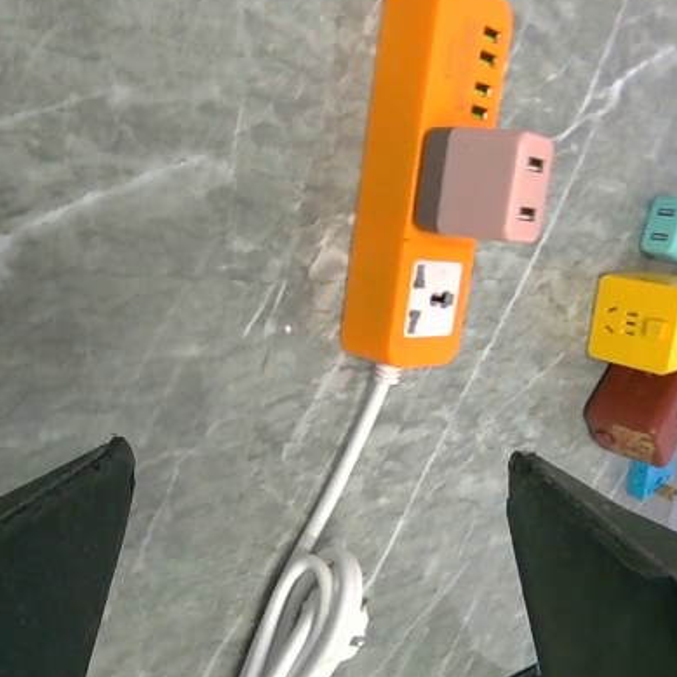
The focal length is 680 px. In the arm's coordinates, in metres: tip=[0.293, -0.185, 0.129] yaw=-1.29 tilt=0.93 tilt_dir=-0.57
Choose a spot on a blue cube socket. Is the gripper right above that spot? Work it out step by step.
Blue cube socket: at (674, 221)
Where the gripper would land: (80, 354)
Error right in the picture ≈ 0.429 m
Error up in the picture ≈ 0.022 m
Picture right, in the arm's axes = (cos(yaw), sin(yaw)) = (cos(-1.29), sin(-1.29)) = (0.277, -0.961)
Picture up, in the arm's axes = (-sin(yaw), cos(yaw)) = (0.961, 0.277)
Move = error right · picture right + error up · picture up = 0.429 · (0.277, -0.961) + 0.022 · (0.961, 0.277) = (0.140, -0.406) m
New position = tip + move = (0.293, -0.185) + (0.140, -0.406) = (0.433, -0.591) m
Length of the move = √(0.140² + (-0.406)²) = 0.429 m
Lined up (within 0.02 m)? 0.429 ≥ 0.02, so no
